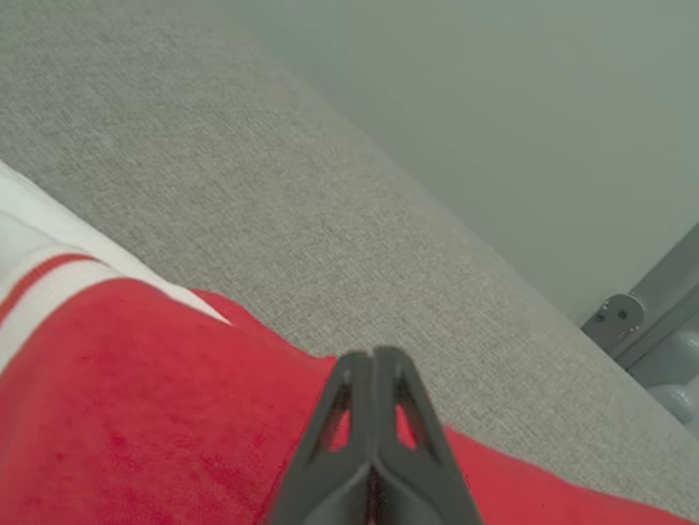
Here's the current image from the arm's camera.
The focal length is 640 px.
the surface at (224, 144) distance from lens: 278 millimetres
the surface at (189, 190) compared to the surface at (159, 22), nearer: The surface at (189, 190)
farther object (the surface at (308, 114) | the surface at (540, 79)): The surface at (540, 79)
depth at the surface at (349, 173): 304 millimetres
